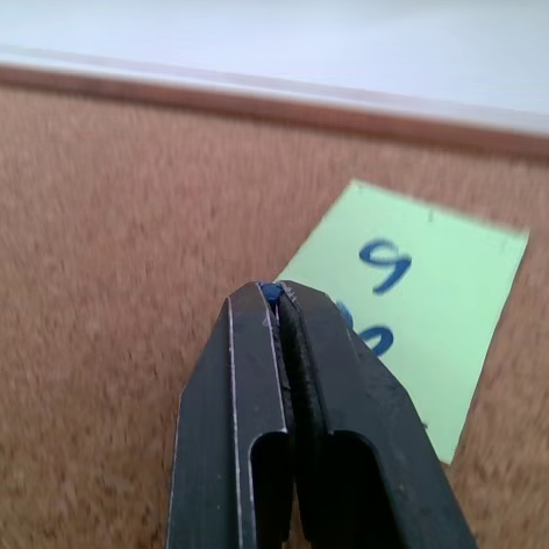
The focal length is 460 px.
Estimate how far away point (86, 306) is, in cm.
12.3
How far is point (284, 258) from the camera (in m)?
0.13
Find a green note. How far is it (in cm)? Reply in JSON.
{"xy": [421, 272], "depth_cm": 12.5}
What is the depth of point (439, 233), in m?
0.14
